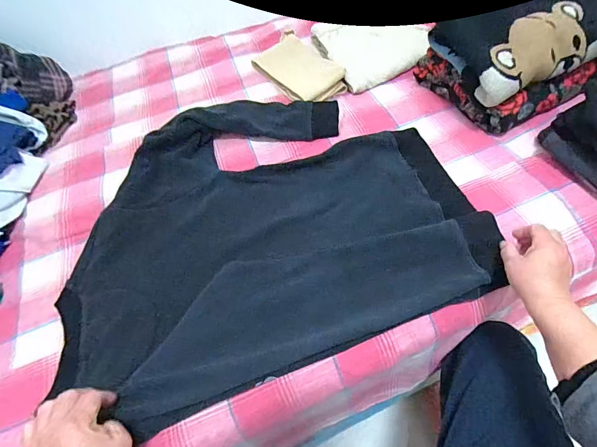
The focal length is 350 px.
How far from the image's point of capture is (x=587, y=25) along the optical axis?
0.56 m

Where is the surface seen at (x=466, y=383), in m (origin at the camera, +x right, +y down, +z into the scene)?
(0.234, 0.222, 0.469)

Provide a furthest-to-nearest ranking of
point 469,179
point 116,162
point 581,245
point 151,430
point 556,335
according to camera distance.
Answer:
point 116,162
point 469,179
point 581,245
point 151,430
point 556,335

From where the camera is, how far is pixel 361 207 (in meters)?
0.57

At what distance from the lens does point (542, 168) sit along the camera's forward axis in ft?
1.91

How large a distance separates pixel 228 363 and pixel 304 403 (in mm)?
114

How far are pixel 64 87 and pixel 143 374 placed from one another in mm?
759

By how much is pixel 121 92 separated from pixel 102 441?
76.5 cm

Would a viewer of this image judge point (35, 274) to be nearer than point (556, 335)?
No

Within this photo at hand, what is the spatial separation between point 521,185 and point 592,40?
0.919 feet

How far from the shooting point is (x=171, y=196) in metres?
0.65

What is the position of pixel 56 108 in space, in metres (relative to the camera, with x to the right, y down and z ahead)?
(-0.548, -0.266, 0.882)

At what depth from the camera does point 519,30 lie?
0.57 metres

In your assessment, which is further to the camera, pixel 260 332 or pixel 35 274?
pixel 35 274

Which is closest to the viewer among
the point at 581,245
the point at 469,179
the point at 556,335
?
the point at 556,335

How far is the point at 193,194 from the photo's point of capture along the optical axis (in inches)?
25.53

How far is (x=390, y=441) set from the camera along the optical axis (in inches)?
32.95

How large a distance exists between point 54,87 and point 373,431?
1106mm

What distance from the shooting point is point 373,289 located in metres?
0.49

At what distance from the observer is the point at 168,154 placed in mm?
706

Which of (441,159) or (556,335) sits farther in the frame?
(441,159)

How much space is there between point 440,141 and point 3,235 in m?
0.79

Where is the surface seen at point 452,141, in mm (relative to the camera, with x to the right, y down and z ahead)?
(294, -156, 646)
